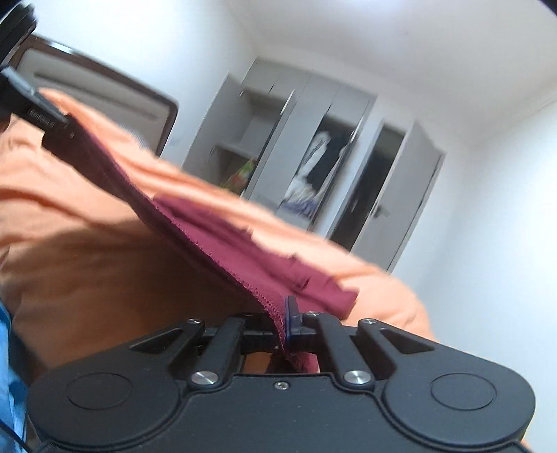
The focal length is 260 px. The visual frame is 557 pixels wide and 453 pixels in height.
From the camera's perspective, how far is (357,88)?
9.062 feet

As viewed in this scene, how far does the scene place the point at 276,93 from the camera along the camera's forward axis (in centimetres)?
299.6

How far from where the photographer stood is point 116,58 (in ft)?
4.68

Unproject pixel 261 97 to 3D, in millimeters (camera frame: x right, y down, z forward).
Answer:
(-272, -1928, 3186)

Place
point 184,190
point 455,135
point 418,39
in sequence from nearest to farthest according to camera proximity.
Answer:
point 184,190
point 418,39
point 455,135

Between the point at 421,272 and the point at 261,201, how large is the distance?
2096 mm

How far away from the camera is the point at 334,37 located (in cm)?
222.7

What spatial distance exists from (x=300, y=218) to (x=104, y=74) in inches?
98.99

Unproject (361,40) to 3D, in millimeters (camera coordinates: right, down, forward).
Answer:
(836, -2088, 2062)

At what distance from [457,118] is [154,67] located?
132.94 inches

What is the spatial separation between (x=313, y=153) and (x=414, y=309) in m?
2.75

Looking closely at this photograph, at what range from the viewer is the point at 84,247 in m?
0.25

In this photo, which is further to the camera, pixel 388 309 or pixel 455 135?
pixel 455 135

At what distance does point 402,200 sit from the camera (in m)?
2.50

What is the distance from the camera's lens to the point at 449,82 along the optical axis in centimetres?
190.2

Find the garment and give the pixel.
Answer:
(243, 244)

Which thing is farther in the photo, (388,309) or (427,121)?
(427,121)

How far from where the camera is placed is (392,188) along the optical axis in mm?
2333

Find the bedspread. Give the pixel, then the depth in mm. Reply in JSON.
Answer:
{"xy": [87, 264], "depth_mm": 233}
